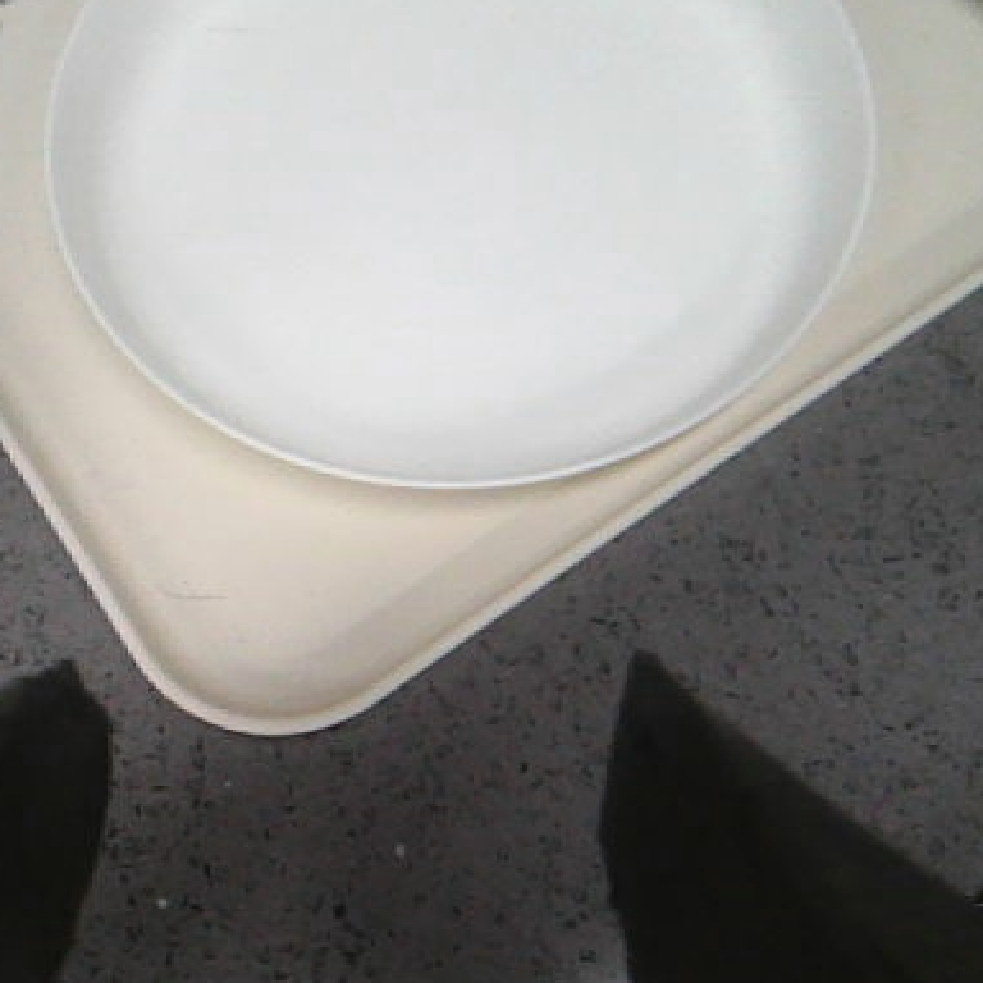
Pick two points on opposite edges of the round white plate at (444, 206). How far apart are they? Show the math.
True size ~ 17.8 cm
Edges: (55, 206), (863, 206)
Apparent size = 863 - 55 = 808 px
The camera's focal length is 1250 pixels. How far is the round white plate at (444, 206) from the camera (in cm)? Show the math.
Distance = focal length * true size / apparent size = 1250 * 17.8 / 808 = 27.5 cm
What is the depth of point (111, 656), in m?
0.260
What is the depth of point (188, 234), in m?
0.296
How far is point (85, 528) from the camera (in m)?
0.267
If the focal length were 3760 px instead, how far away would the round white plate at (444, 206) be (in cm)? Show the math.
Distance = focal length * true size / apparent size = 3760 * 17.8 / 808 = 82.8 cm
